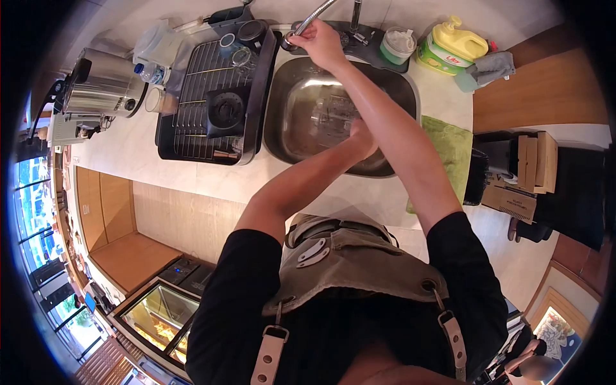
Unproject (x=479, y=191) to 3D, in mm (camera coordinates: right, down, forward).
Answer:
(1095, -17, 981)

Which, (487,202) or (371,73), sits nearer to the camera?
(371,73)

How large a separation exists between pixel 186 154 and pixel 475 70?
2.989 ft

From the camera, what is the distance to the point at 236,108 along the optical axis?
17.06 inches

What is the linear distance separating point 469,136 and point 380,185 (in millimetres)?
363

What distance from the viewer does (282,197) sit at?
0.313m

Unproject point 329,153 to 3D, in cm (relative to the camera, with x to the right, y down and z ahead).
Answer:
(2.6, -7.9, 38.1)

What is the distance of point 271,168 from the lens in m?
0.553

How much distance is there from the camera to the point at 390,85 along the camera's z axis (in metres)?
0.619

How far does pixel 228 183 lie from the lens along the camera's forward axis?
562mm

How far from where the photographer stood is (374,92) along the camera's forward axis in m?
0.288

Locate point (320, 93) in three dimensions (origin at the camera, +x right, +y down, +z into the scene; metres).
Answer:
(0.016, -0.404, 0.720)

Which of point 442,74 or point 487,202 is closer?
point 442,74

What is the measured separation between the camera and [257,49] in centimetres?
39.1

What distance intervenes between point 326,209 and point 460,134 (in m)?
0.495

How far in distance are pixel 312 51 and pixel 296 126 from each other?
0.455m

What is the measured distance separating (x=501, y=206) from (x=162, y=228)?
327.1 centimetres

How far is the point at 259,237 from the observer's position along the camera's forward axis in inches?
10.83

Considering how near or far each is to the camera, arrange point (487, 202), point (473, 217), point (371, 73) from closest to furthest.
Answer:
point (371, 73)
point (487, 202)
point (473, 217)

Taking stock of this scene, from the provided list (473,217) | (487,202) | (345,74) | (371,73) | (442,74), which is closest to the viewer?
(345,74)

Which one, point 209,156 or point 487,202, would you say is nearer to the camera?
point 209,156

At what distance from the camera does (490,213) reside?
140.0cm

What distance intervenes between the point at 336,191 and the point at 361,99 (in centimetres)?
28.8
